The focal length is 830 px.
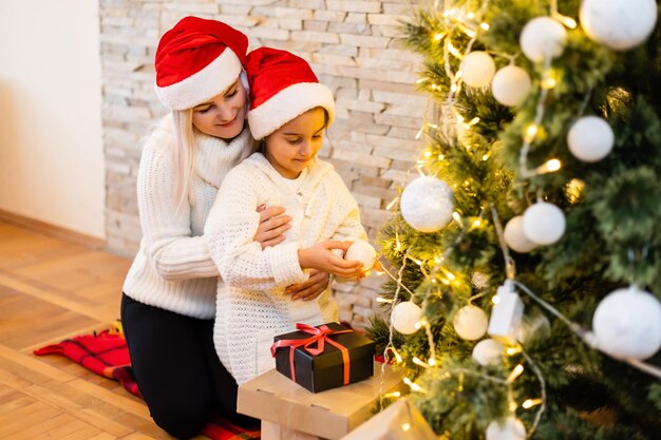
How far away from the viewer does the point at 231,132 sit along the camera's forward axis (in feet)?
6.12

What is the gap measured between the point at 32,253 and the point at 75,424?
1431mm

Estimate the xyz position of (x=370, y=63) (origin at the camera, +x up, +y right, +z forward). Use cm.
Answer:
(47, 12, 250)

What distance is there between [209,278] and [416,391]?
0.78 meters

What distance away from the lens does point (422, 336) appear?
1.52 meters

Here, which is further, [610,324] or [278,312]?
[278,312]

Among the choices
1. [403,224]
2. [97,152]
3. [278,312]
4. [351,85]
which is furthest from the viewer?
[97,152]

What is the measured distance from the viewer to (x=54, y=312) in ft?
8.89

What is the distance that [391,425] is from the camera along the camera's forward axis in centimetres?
134

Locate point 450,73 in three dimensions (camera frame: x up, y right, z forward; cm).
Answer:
(23, 19, 133)

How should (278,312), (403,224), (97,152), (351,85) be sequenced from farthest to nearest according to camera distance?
1. (97,152)
2. (351,85)
3. (278,312)
4. (403,224)

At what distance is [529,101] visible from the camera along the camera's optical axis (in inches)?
44.7

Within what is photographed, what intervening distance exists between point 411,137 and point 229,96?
0.77 metres

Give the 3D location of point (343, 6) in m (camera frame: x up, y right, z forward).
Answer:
(0.64, 0.04, 2.52)

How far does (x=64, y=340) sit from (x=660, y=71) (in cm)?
189

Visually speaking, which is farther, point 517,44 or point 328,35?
point 328,35

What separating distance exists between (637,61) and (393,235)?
22.3 inches

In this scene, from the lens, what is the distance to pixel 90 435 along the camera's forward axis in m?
1.96

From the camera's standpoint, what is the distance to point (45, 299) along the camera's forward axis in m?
2.82

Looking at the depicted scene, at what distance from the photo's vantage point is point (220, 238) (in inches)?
68.6

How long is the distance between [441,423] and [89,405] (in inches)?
42.9

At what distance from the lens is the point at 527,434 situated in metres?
1.29

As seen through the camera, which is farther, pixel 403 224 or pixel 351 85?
pixel 351 85
